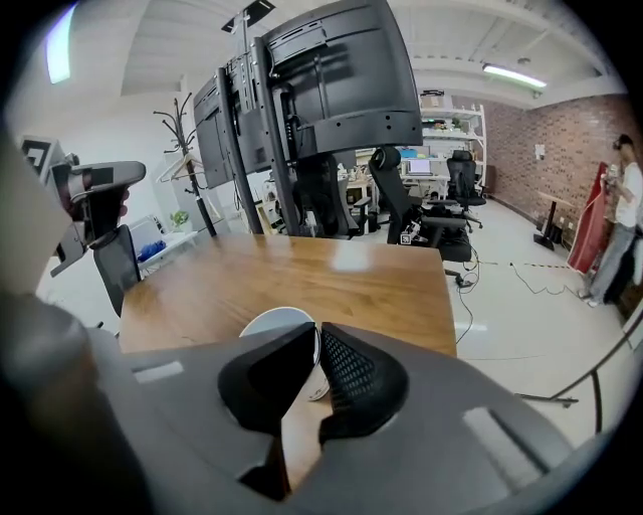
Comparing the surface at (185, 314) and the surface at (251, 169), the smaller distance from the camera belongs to the surface at (185, 314).
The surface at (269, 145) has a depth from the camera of 41 centimeters.
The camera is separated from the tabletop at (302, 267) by 35 centimeters.
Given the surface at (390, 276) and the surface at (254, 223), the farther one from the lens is the surface at (254, 223).
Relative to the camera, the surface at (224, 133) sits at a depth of 44 centimeters.
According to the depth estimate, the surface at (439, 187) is 212 centimeters from the camera.
